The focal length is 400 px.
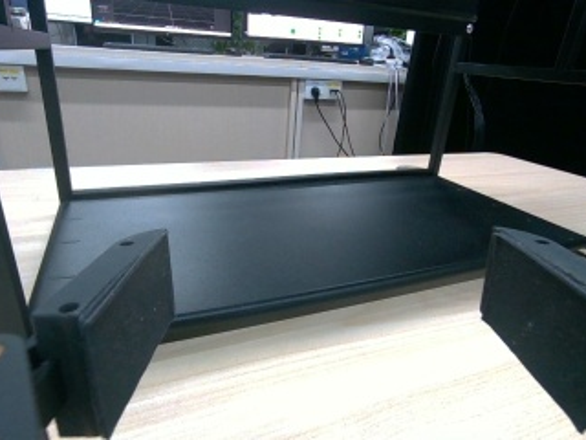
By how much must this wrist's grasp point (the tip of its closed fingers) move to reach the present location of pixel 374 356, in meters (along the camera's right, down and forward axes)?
(0.024, 0.052, 0.058)

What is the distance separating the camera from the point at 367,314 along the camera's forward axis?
7.87 inches

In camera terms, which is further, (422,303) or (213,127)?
(213,127)

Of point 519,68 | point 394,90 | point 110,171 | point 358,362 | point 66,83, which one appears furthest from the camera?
point 394,90

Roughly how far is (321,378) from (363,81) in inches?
63.40

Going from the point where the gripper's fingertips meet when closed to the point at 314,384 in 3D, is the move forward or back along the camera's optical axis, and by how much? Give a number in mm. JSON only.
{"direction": "forward", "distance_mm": 42}

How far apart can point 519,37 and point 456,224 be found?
1170mm

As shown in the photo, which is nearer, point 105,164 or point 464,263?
point 464,263

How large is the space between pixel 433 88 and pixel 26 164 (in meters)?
1.45

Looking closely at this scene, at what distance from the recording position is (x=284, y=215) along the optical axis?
282mm

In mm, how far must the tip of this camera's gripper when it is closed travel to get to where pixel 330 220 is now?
167

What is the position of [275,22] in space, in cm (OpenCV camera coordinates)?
(-7.4, -85.0, 170.6)

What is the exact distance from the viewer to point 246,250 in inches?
9.06

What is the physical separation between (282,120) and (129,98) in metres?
0.56

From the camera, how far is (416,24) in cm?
33.2

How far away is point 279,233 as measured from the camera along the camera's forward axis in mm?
253

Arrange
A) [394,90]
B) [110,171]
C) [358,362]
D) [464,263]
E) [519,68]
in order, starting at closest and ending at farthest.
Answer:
[358,362] → [464,263] → [519,68] → [110,171] → [394,90]

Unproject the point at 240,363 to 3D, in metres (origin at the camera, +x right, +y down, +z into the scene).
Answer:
(-0.021, 0.059, 0.162)

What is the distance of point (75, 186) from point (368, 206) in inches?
10.52

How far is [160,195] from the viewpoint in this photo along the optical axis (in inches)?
12.02

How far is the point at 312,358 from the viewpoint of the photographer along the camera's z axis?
0.17 meters

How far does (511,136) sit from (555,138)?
0.457ft

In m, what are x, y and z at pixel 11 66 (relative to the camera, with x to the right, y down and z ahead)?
(-0.860, -0.468, 1.207)

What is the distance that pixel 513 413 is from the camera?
146mm

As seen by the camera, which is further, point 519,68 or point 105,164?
point 105,164

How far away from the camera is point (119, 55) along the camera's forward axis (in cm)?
132.7

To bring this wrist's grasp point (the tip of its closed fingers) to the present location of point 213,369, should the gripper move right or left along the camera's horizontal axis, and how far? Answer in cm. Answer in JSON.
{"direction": "left", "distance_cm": 4.3}
